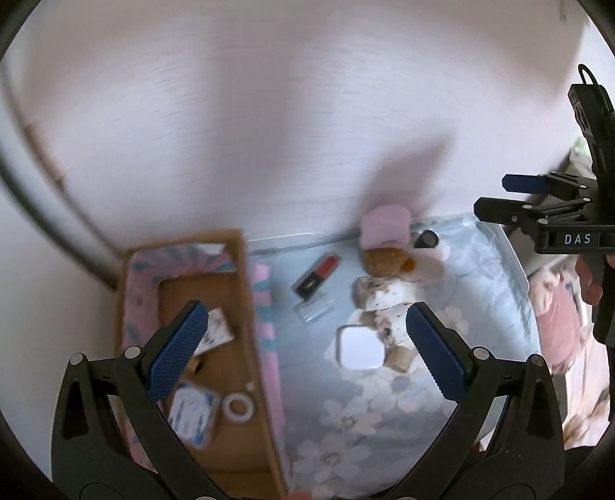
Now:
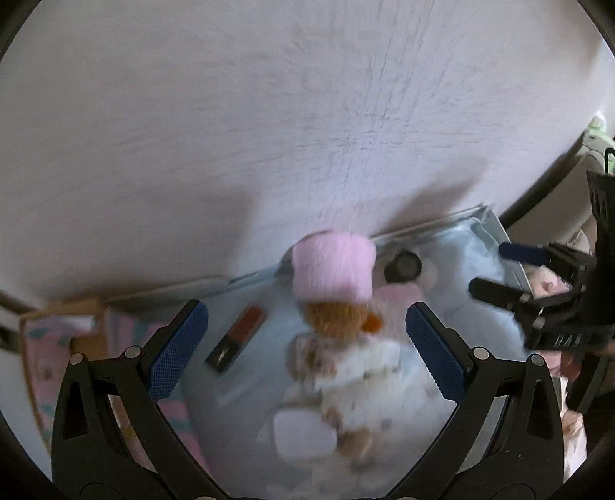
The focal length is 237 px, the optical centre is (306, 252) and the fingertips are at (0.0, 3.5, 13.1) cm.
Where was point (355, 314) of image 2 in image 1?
[398, 257]
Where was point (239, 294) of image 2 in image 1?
[322, 247]
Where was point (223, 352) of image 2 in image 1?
[310, 282]
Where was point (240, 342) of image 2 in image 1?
[323, 277]
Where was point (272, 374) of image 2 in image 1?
[341, 302]
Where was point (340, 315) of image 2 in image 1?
[390, 257]
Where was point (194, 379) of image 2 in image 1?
[286, 303]
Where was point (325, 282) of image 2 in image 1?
[381, 235]
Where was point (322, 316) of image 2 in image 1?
[377, 258]
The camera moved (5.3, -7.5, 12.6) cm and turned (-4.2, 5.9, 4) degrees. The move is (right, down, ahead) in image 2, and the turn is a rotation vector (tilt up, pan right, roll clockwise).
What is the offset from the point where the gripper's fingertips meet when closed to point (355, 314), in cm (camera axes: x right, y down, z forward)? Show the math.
In image 1: (398, 257)
Lens distortion: small
Corrected for the turn = (398, 257) rotated by (4.2, -5.9, -4) degrees = (371, 234)
Disparity in y = 234 - 314 = -80 px
Pixels from centre = 234 - 252 = -18 px
Depth = (focal length * move down - pixels from centre * move ahead) / disparity = (237 * (-7.5) - (-18) * 12.6) / (-80) = (-1777.5 - (-226.8)) / (-80) = -1550.7 / (-80) = 19.4 cm
Right of the camera: about 4.2 cm
Down from the camera: about 5.3 cm
Offset = (right, down, depth) - fingertips = (4.2, 5.3, 19.4) - (0.0, 3.5, 13.1) = (4.2, 1.8, 6.3) cm
Is that point where the fingertips would close? no
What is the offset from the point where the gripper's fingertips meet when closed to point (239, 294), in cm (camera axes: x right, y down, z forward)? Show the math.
In image 1: (322, 247)
Lens distortion: small
Corrected for the turn = (322, 247) rotated by (4.2, -5.9, -4) degrees = (297, 229)
Disparity in y = 229 - 294 = -65 px
Pixels from centre = 229 - 252 = -23 px
Depth = (focal length * move down - pixels from centre * move ahead) / disparity = (237 * (-7.5) - (-23) * 12.6) / (-65) = (-1777.5 - (-289.8)) / (-65) = -1487.7 / (-65) = 22.9 cm
Right of the camera: about -6.7 cm
Down from the camera: about 4.2 cm
Offset = (right, down, depth) - fingertips = (-6.7, 4.2, 22.9) - (0.0, 3.5, 13.1) = (-6.7, 0.7, 9.8) cm
Is that point where the fingertips would close? no
